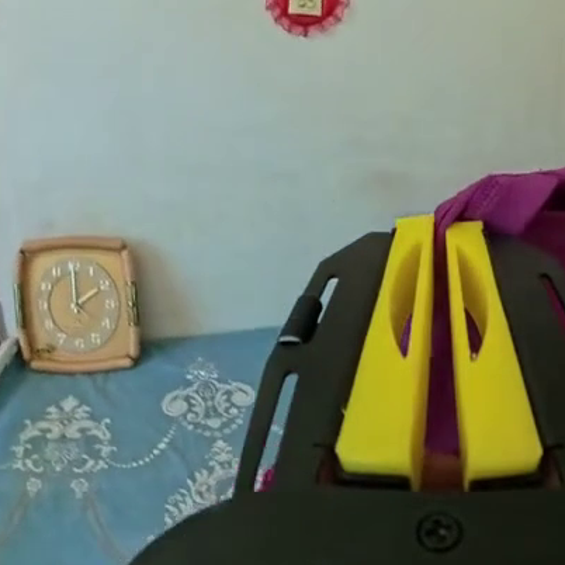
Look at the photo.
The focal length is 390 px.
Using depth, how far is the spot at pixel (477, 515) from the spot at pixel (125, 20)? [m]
~1.615m
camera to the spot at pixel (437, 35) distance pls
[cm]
~139.1cm
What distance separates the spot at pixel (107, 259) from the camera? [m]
~1.324m
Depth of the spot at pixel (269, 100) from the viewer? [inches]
~55.2in
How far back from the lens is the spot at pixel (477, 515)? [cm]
~4.8cm
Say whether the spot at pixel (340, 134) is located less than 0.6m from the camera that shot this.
no
